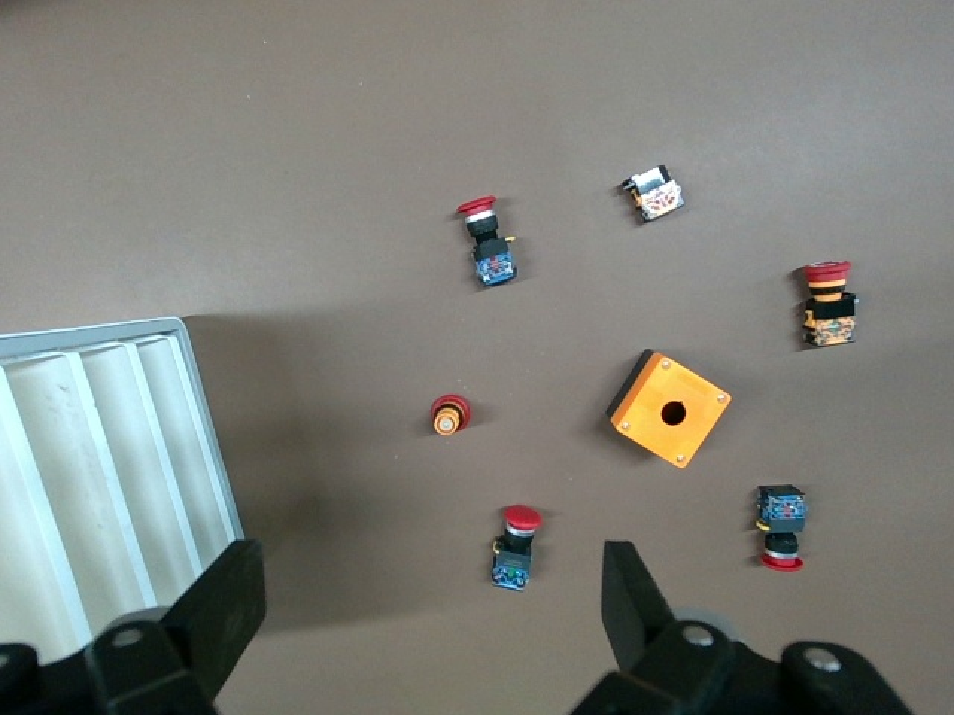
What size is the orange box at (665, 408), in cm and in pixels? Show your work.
Physical size ≈ 8.2 cm
Edge pixels: (625, 384), (707, 433)
Size in pixels = √((707 - 625)² + (433 - 384)²) = 96 px
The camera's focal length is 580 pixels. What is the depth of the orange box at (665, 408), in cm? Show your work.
Distance from the camera = focal length × physical size / size in pixels = 580 × 8.2 / 96 = 49.5 cm
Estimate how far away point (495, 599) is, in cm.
60.5
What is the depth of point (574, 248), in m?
0.545
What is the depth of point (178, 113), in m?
0.546
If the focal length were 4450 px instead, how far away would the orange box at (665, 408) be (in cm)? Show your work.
Distance from the camera = focal length × physical size / size in pixels = 4450 × 8.2 / 96 = 380.1 cm
